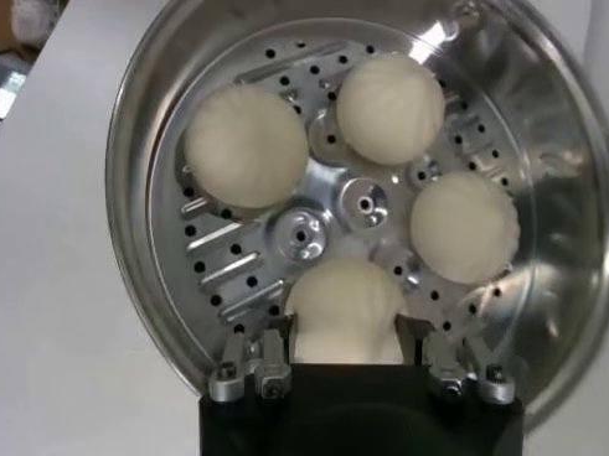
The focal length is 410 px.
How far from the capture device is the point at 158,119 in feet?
0.77

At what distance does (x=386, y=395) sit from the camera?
0.14m

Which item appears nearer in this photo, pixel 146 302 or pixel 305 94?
pixel 146 302

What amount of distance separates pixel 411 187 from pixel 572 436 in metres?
0.39

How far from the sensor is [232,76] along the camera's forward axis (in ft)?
0.92

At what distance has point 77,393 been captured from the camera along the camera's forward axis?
362 mm

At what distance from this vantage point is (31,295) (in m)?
0.37

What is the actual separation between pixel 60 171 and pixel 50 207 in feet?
0.12

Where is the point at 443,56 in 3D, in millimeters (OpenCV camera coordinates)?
(109, -134, 311)

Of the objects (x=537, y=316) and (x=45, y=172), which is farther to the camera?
(x=45, y=172)

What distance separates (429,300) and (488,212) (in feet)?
0.24

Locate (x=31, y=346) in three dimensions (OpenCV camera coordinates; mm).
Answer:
(-235, 102, 362)

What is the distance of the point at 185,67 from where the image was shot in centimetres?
24.4

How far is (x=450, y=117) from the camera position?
311mm

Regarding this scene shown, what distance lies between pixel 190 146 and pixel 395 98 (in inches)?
5.18

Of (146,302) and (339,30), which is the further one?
(339,30)

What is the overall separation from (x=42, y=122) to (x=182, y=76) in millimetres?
231

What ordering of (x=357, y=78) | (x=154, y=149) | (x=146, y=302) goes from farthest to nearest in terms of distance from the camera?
(x=357, y=78) → (x=154, y=149) → (x=146, y=302)

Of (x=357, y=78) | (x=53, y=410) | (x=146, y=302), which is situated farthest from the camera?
(x=53, y=410)

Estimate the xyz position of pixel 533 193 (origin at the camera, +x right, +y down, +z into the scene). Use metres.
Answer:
(0.175, -0.026, 0.298)

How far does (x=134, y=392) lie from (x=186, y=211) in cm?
20.9

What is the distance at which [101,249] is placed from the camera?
38.6 cm

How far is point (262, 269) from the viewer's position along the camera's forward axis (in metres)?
0.26
